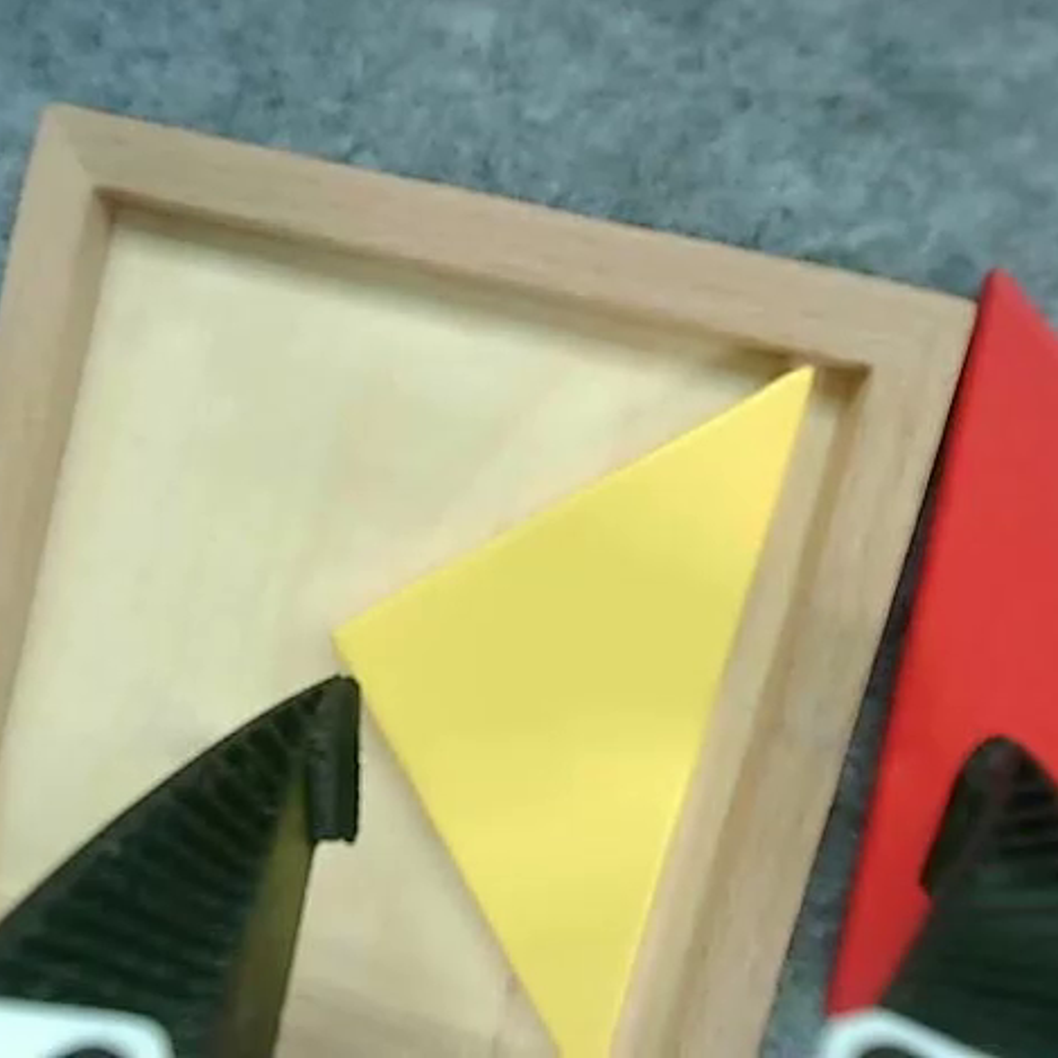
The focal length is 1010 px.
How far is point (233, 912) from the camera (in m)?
0.087
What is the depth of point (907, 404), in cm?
12.0
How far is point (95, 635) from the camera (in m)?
0.143
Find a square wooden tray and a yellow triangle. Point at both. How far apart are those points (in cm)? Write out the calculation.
Square wooden tray: at (46, 427), depth ≈ 14.2 cm
Yellow triangle: at (585, 677), depth ≈ 12.6 cm
Difference across the image ≈ 8.0 cm
Depth difference = 14.2 − 12.6 = 1.6 cm
Total distance = √(difference across the image² + depth difference²) = √(8.0² + 1.6²) = 8.2 cm
